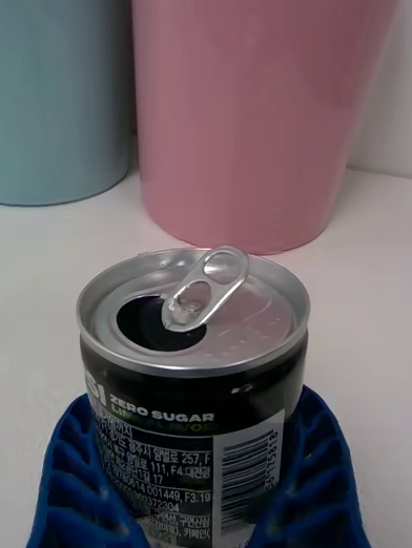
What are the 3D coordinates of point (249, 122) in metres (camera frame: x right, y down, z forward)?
(0.023, -0.081, 0.218)

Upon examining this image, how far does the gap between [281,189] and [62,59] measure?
15.5 centimetres

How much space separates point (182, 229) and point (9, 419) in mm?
149

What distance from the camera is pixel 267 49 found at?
0.194 metres

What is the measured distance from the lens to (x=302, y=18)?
0.185 metres

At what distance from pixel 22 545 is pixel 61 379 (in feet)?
0.222

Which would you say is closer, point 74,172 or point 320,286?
point 320,286

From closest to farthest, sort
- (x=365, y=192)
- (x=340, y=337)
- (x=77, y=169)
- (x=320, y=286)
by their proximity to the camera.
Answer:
(x=340, y=337), (x=320, y=286), (x=77, y=169), (x=365, y=192)

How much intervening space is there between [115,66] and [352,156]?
223 mm

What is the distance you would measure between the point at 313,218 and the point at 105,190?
0.161 metres

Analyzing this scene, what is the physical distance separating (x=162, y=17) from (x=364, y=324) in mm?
195

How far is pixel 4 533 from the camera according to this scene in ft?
0.477

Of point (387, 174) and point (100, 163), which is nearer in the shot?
point (100, 163)

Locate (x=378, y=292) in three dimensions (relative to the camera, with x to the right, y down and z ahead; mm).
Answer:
(106, 11, 257)

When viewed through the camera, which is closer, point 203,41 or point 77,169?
point 203,41

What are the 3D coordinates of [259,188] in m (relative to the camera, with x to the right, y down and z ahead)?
(0.031, -0.051, 0.244)

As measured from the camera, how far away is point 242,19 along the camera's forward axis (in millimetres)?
186

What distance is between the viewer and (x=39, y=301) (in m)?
0.230

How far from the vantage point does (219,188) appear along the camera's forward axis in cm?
24.6

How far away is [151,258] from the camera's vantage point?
12.3 cm

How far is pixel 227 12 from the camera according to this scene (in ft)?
0.607

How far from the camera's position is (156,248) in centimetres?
27.3

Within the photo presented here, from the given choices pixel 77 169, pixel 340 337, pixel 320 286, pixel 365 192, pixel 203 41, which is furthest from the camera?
pixel 365 192
